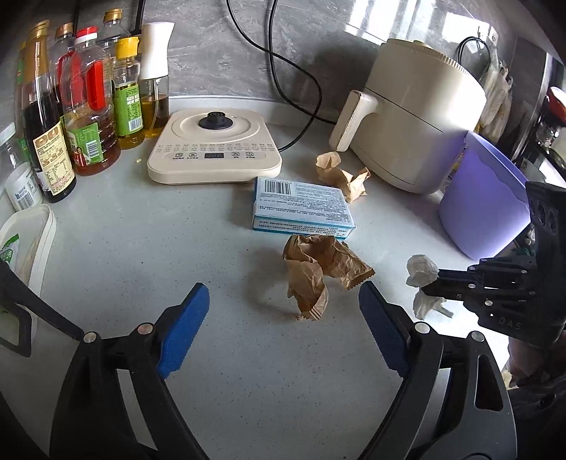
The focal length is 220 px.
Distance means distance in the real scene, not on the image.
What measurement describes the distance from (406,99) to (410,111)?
2.1 centimetres

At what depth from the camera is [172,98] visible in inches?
13.08

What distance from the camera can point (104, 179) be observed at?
21.9cm

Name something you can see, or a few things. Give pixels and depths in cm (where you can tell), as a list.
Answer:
- purple bin [485, 201]
- blue-and-white carton [301, 209]: 22.0 cm
- white tray [32, 241]
- cream air fryer [417, 105]: 23.9 cm
- crumpled brown paper wrapper [318, 268]: 15.3 cm

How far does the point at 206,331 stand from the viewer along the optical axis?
0.141m

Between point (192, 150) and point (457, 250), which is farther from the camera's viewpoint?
point (457, 250)

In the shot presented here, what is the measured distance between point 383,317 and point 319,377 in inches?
3.62

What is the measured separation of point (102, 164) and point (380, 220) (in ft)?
1.320

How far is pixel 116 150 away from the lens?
0.245 metres

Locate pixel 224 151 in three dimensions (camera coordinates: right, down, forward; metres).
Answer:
(-0.073, -0.095, 0.259)

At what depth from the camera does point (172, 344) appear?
0.066 meters

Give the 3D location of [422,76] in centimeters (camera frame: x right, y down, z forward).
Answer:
(20.5, -22.0, 21.1)

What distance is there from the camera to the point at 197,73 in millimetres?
314

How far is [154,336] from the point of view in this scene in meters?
0.063

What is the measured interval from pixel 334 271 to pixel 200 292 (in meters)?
0.109

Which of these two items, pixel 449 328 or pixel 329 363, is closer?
pixel 329 363

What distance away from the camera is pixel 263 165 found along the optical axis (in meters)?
0.251

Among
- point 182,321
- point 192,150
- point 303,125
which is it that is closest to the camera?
point 182,321
